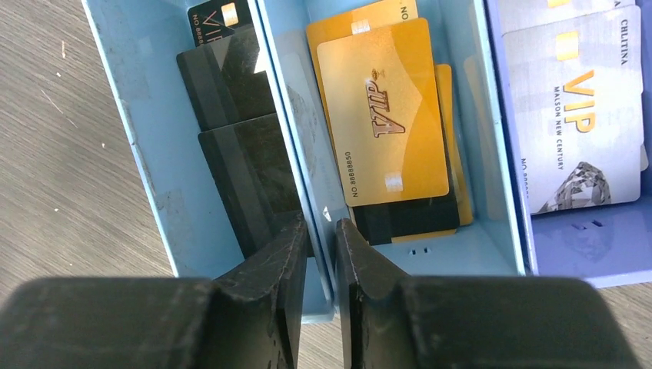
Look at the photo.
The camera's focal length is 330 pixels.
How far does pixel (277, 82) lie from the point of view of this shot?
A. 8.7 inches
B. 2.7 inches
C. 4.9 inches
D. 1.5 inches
C. 4.9 inches
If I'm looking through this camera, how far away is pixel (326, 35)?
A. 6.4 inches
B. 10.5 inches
A. 6.4 inches
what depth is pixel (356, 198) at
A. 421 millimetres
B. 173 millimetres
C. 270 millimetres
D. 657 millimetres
B. 173 millimetres
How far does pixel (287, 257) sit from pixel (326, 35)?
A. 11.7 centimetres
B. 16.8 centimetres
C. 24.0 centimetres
A. 11.7 centimetres
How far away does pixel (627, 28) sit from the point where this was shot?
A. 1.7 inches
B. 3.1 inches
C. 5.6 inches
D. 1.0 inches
C. 5.6 inches
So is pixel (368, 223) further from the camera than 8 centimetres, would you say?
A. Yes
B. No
A. Yes
